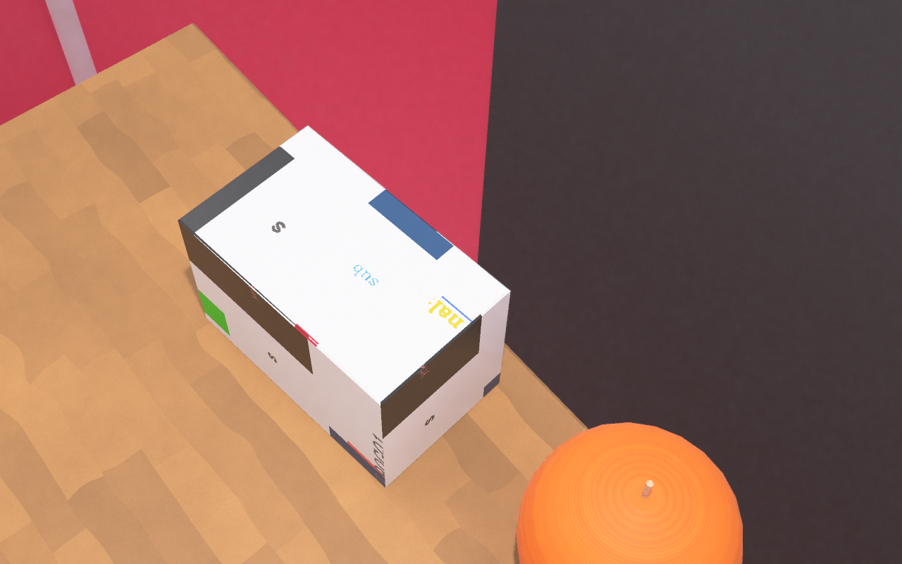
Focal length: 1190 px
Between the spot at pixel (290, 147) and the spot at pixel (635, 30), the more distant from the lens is the spot at pixel (635, 30).
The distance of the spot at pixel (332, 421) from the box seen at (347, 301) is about 63 mm.
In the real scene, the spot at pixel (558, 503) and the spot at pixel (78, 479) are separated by 205 mm, point to point.
